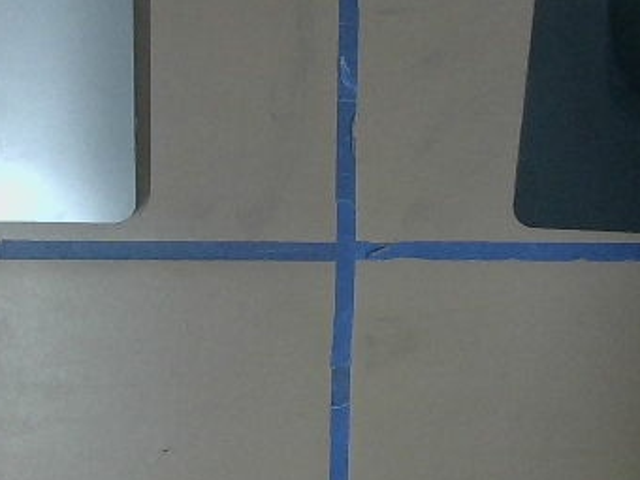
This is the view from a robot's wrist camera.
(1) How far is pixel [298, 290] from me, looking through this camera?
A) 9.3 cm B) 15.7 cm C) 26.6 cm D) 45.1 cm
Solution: D) 45.1 cm
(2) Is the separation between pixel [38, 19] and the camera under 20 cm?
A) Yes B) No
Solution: B) No
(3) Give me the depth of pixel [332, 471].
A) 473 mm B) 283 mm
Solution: A) 473 mm
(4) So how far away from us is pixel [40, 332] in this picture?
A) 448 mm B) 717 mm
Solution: A) 448 mm
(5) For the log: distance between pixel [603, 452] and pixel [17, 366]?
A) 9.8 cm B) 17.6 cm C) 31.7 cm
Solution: C) 31.7 cm
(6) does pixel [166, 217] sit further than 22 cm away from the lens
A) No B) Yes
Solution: B) Yes
